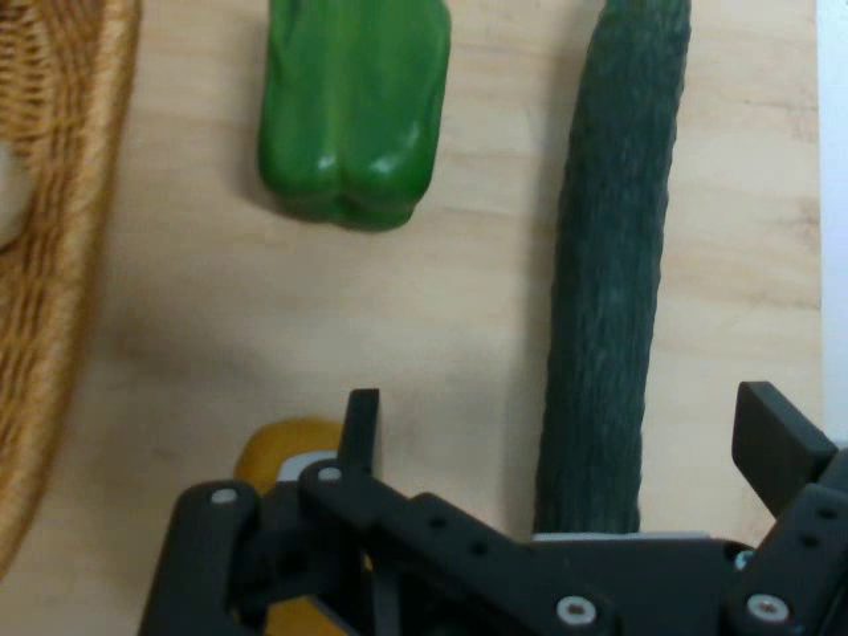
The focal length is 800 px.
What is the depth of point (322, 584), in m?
0.134
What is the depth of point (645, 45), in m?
0.302
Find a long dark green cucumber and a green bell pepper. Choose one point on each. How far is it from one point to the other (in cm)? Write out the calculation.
Long dark green cucumber: pixel (614, 199), depth ≈ 28.9 cm
Green bell pepper: pixel (358, 66), depth ≈ 26.9 cm
Difference in the image plane ≈ 9.9 cm
Depth difference = 28.9 − 26.9 = 2.0 cm
Total distance = √(difference in the image plane² + depth difference²) = √(9.9² + 2.0²) = 10.1 cm
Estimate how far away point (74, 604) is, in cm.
26.4
